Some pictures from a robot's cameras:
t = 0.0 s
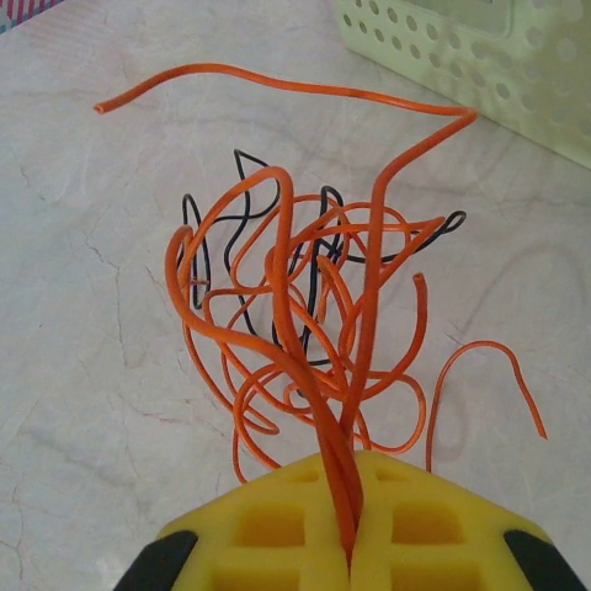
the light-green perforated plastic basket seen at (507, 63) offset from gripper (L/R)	6.9 cm to the right.
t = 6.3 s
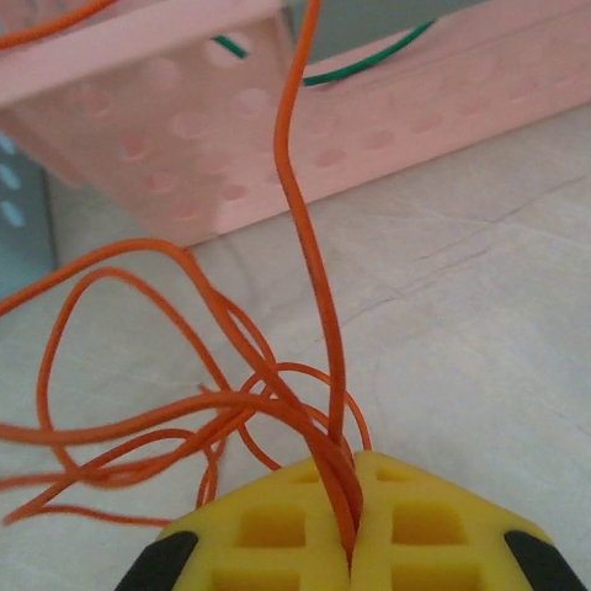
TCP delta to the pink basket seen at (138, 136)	4.6 cm to the left, then 5.8 cm up, then 4.1 cm forward.
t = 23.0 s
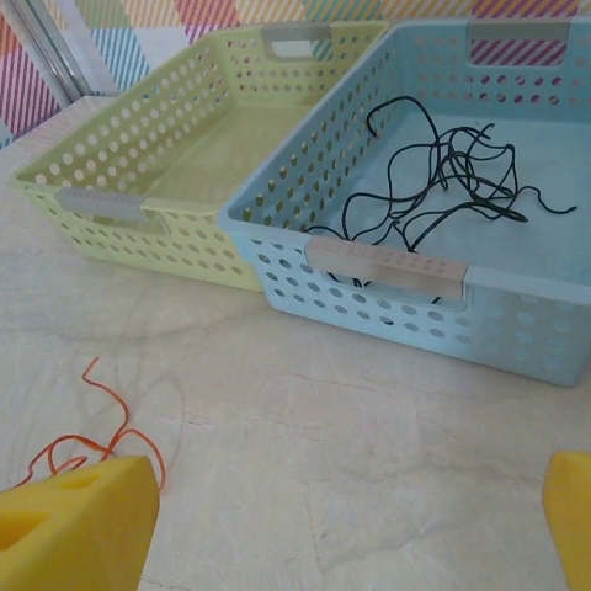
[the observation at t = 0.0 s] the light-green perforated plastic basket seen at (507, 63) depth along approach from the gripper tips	16.3 cm.
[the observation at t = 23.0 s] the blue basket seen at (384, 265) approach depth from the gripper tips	13.6 cm.
